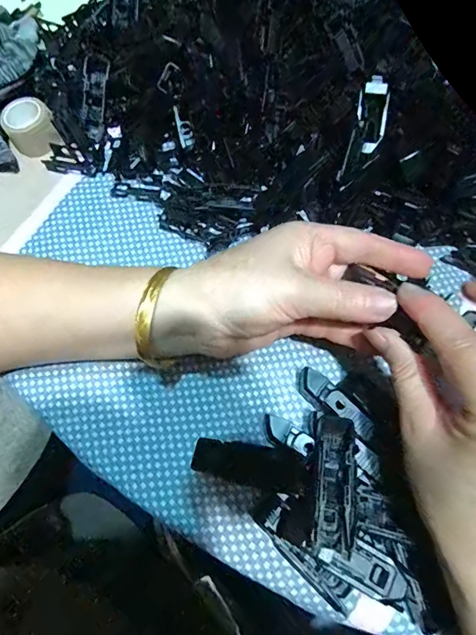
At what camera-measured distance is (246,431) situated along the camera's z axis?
9.75 inches

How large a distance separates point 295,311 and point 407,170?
148 mm

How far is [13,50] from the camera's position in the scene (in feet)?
1.057

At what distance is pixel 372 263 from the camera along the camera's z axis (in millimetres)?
215

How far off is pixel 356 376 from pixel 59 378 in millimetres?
192

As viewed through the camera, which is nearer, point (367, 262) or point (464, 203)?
point (367, 262)

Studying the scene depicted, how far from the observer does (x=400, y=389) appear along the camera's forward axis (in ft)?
0.624

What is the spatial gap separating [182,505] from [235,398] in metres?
0.069

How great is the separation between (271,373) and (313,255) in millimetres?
89

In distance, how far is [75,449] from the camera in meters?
0.245

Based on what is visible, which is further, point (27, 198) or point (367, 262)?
point (27, 198)

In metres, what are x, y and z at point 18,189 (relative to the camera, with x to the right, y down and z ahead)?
(-0.175, -0.102, 0.318)

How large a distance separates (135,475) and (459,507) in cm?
17.0

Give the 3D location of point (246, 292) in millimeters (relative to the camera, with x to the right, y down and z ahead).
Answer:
(4, -12, 186)

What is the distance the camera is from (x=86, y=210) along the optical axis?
1.005ft

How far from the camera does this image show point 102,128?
328 millimetres

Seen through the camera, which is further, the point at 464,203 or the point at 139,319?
the point at 464,203

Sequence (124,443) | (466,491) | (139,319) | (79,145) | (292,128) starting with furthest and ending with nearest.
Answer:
(79,145)
(292,128)
(124,443)
(139,319)
(466,491)

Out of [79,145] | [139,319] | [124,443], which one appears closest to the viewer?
[139,319]

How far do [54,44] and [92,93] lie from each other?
0.259 ft

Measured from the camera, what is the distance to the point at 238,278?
0.187 m

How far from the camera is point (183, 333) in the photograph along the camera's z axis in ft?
0.659

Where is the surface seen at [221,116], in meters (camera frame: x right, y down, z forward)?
(-0.012, -0.148, 0.294)
